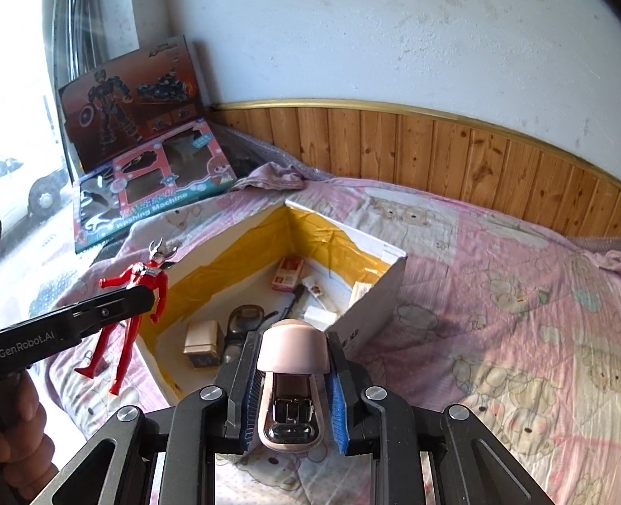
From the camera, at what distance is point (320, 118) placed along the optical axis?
69.1 centimetres

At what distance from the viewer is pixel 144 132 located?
2.318 ft

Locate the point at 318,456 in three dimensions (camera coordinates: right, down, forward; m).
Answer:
(0.013, 0.225, 0.250)

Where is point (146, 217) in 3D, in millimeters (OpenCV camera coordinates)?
(-402, -91, 599)

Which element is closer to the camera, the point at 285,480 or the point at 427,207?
the point at 285,480

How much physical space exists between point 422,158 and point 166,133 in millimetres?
741

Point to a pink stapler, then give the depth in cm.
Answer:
(293, 375), 9.3 cm

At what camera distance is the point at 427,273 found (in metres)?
0.47

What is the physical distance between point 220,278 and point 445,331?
356 millimetres

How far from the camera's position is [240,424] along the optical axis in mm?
68

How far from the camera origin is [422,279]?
45.9 cm

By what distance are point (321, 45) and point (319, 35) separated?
0.03 m

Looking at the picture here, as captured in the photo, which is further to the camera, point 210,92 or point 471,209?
point 210,92

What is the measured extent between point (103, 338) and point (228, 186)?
1.969ft

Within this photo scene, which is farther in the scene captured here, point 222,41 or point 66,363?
point 222,41

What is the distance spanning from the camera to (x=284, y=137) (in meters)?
0.78

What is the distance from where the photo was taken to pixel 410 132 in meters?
0.60

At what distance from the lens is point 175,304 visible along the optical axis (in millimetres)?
369
